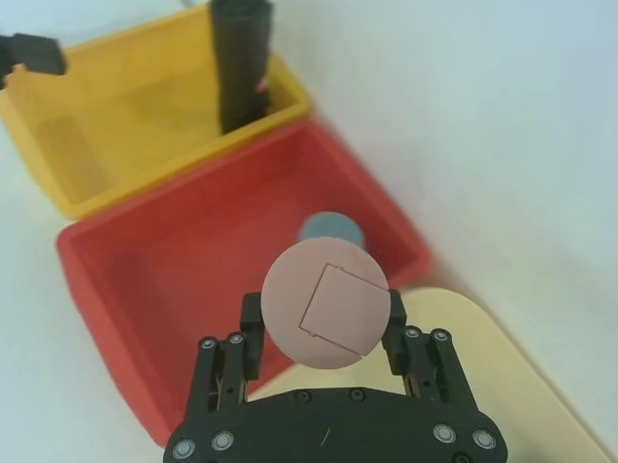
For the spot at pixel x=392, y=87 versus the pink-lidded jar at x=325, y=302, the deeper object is the spot at pixel x=392, y=87.
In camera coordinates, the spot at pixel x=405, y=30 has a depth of 0.27 m.
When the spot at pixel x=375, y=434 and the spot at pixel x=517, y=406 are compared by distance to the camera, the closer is the spot at pixel x=375, y=434.
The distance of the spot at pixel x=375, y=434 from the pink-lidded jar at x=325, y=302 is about 0.06 m.
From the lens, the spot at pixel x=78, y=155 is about 0.39 m away.
